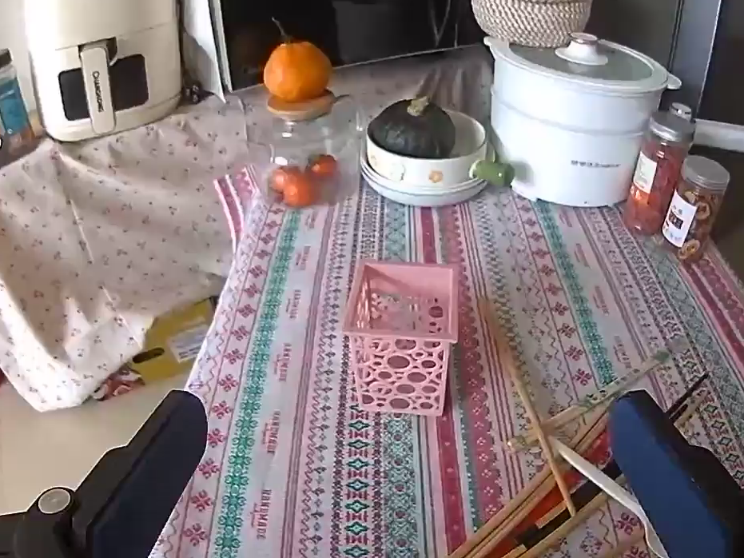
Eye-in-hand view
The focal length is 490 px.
Along whichever side is longest, how long is the pink holder at (401, 308)? Tell me briefly.
Answer: 4.7 inches or so.
Would you mind estimating how wide the pink holder at (401, 308) is? Tell me briefly.
Answer: 2.9 inches or so.
Give me the width of the dark squash at (415, 128), please. Answer in a sentence.
Answer: I'd say 4.2 inches.
How far apart, point to point, are the wooden chopstick at (486, 308) and the dark squash at (415, 128)? Answer in a sentence.
Answer: My estimate is 9.3 inches.
